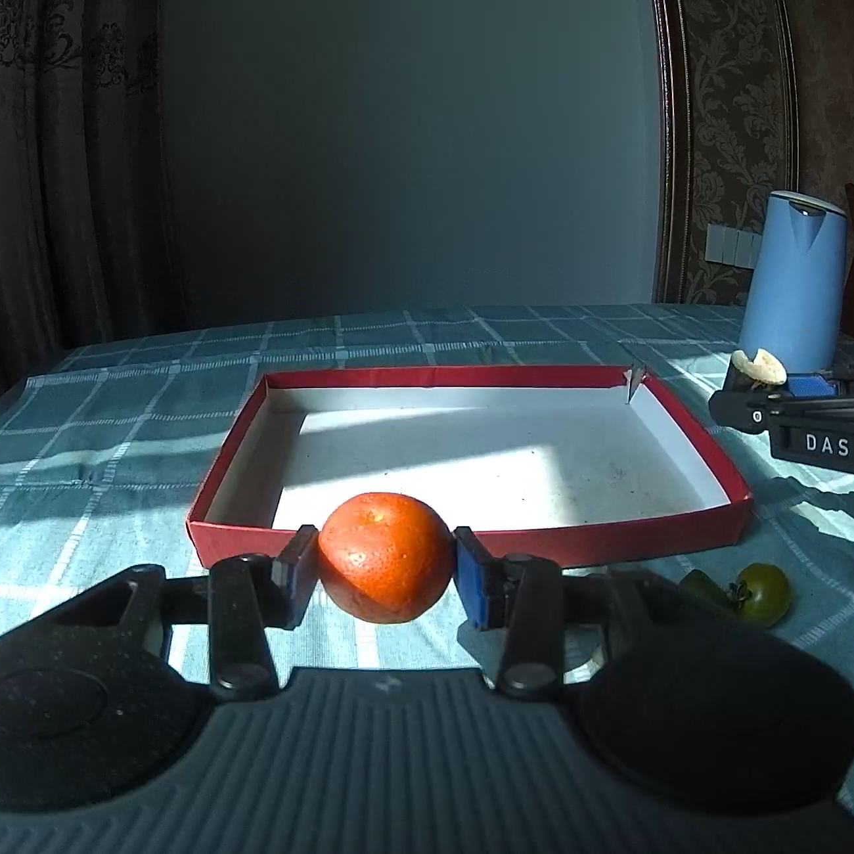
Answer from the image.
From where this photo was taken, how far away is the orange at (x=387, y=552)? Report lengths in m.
Maybe 0.119 m.
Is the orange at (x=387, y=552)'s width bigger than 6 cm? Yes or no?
no
